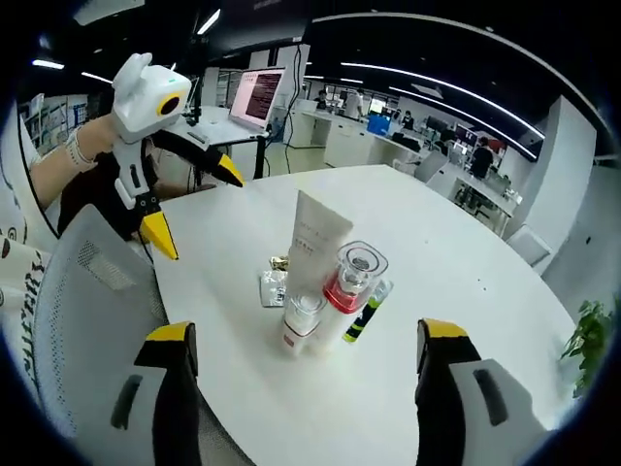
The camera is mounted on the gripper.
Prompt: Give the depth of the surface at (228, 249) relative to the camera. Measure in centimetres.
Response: 36.8 centimetres

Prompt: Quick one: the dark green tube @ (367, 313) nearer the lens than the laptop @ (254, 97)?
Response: yes

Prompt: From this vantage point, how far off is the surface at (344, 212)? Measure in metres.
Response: 0.551 metres

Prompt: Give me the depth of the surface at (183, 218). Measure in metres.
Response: 0.412 metres

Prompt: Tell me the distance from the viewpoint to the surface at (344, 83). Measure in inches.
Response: 168.9 inches

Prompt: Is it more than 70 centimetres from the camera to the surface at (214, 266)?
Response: no

